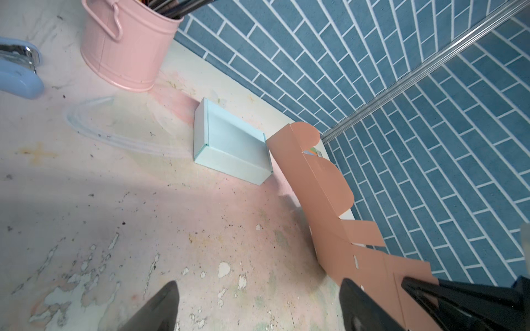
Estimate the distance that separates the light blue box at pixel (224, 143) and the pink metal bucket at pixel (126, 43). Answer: About 6.6 inches, straight-line.
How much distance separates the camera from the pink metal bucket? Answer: 9.1 inches from the camera.
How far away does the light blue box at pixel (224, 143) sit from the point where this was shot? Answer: 12.4 inches from the camera.
